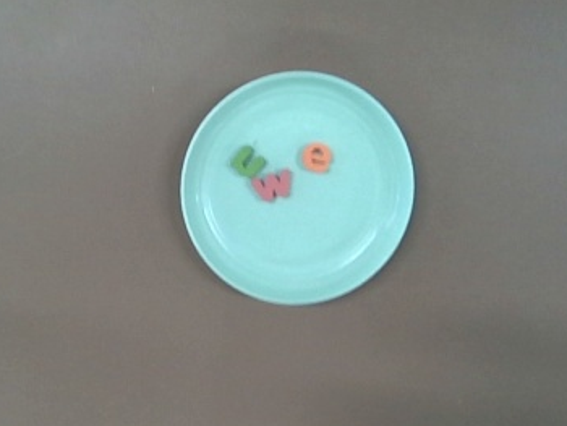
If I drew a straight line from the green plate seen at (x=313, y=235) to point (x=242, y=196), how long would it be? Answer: 7.3 centimeters
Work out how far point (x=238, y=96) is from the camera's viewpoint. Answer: 53.9 centimeters
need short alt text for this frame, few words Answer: Three colorful letters on a round plate
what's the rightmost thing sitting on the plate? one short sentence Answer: It's an orange letter "e".
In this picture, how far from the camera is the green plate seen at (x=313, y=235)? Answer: 57.4 centimeters
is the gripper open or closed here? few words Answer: can't tell, gripper not in view
